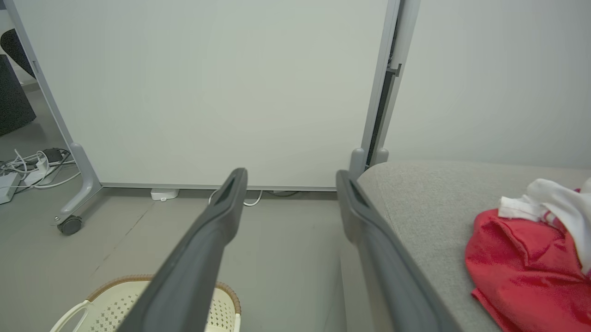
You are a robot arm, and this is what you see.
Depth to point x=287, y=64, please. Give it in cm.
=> 61.0 cm
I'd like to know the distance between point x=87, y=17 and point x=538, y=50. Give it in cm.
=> 119.2 cm
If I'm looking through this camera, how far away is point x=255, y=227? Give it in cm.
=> 76.1 cm
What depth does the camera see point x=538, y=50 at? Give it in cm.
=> 56.1 cm
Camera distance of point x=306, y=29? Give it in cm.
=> 56.6 cm
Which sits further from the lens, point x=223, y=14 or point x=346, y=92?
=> point x=346, y=92
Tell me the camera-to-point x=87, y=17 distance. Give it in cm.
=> 54.5 cm
